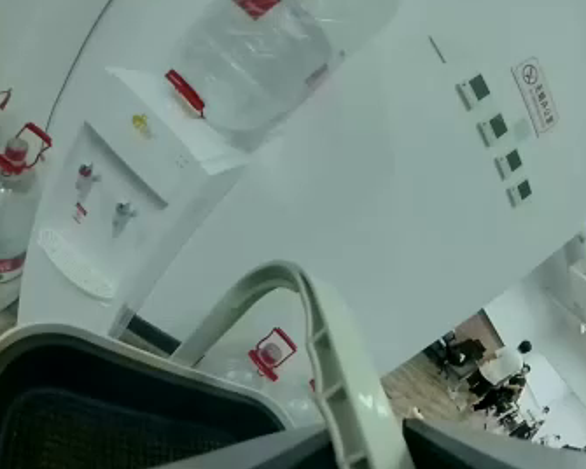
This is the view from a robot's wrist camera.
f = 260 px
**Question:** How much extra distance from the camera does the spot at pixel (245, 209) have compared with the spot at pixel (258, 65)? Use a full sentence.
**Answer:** Seen from the camera, the spot at pixel (245, 209) lies further off than the spot at pixel (258, 65) by about 13.6 inches.

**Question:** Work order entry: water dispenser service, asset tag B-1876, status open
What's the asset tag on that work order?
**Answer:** The asset tag is B-1876.

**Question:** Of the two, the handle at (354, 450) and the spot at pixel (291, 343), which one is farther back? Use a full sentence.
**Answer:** For the handle at (354, 450) versus the spot at pixel (291, 343), the deeper object is the spot at pixel (291, 343).

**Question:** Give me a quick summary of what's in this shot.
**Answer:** A tilted view of a white water dispenser with a large clear bottle on top, more bottles with red handles nearby, a dark-lined basket or bin with a pale handle in front, and people in an office area in the background.

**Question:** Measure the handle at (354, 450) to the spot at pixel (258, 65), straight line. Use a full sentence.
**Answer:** The Euclidean distance from the handle at (354, 450) to the spot at pixel (258, 65) measures 20.7 inches.

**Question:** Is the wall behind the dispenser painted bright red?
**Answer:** No, it's whitish.

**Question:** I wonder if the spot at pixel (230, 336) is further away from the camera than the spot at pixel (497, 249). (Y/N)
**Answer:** Y

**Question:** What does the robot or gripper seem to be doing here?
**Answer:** It seems to be handling or carrying the dark-lined basket or bin by its pale handle, though the exact task isn't clear.

